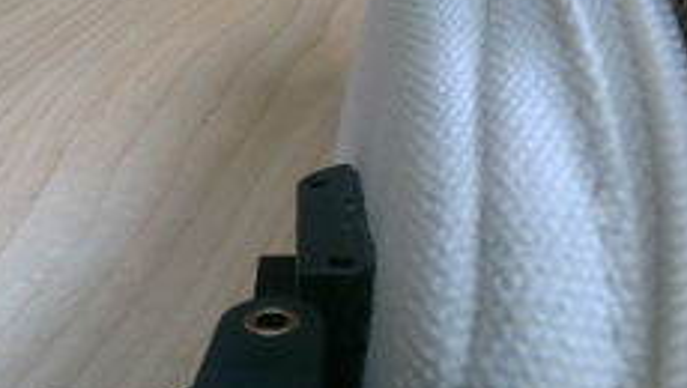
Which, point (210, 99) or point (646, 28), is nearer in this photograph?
point (646, 28)

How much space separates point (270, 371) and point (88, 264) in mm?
117

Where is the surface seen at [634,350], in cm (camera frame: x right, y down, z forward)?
(2.8, 1.5, 6.2)

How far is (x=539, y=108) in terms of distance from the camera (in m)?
0.074

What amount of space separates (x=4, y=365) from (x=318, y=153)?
0.118 metres

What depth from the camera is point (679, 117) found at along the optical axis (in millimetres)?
70

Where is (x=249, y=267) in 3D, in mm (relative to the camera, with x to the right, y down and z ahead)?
(-27, 21, 186)

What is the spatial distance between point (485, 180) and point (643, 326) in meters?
0.022

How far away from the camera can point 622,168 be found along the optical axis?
0.226ft

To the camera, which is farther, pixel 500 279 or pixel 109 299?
pixel 109 299

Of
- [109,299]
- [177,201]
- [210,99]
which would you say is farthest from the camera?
[210,99]

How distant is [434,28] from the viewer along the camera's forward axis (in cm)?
8.6

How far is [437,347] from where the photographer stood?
67mm

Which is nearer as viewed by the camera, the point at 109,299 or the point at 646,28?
the point at 646,28

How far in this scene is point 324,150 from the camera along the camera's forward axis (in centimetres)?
22.6

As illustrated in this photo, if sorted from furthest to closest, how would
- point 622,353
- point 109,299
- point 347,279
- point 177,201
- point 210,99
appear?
point 210,99
point 177,201
point 109,299
point 347,279
point 622,353

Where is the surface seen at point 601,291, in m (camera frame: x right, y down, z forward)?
(0.026, 0.010, 0.064)

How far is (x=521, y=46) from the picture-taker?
0.257ft

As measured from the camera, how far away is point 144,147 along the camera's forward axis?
7.90 inches

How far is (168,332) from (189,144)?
6.7cm

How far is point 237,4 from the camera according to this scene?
264mm
